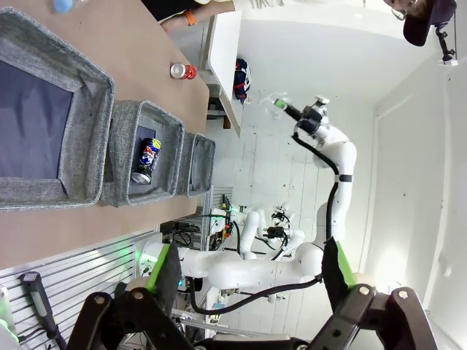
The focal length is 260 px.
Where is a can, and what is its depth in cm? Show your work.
Pixel: (141, 175)
Edge pixels: (139, 183), (153, 139)
Span in pixels = √((153 − 139)² + (183 − 139)²) = 46 px
True span ≈ 11.8 cm
Depth = focal length × true span ÷ span in pixels = 260 × 11.8 ÷ 46 = 66.7 cm
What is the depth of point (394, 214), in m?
2.589
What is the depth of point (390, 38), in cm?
177.4
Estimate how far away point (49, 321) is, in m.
0.446
